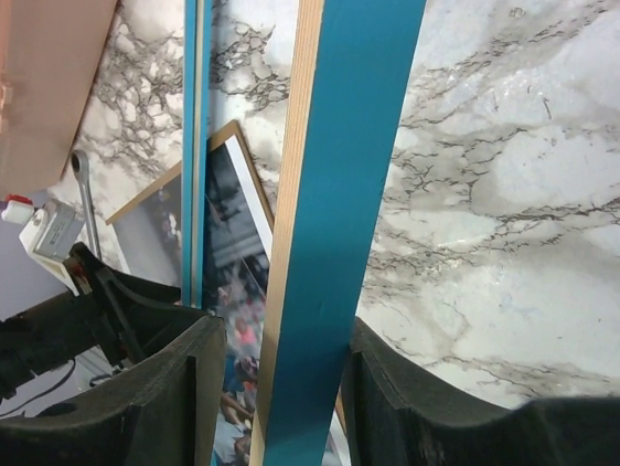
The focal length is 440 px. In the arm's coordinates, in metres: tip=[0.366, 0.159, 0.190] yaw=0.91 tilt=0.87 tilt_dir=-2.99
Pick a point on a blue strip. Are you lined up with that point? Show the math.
Blue strip: pixel (367, 35)
Where the gripper would land if it went straight down: (468, 231)
Gap right in the picture ≈ 0.042 m (measured in the arm's xy plane; from this camera angle, the point appears left of the landing spot)
Gap up in the picture ≈ 0.082 m
Picture right, in the arm's axes = (cos(yaw), sin(yaw)) = (cos(0.91), sin(0.91)) = (0.614, 0.790)
Picture up, in the arm's axes = (-sin(yaw), cos(yaw)) = (-0.790, 0.614)
Move = gap right · picture right + gap up · picture up = 0.042 · (0.614, 0.790) + 0.082 · (-0.790, 0.614) = (-0.039, 0.084) m
Target = tip + move = (0.366, 0.159) + (-0.039, 0.084) = (0.327, 0.243) m
Distance to move = √((-0.039)² + 0.084²) = 0.093 m
Lined up (within 0.02 m)? 0.093 ≥ 0.02, so no
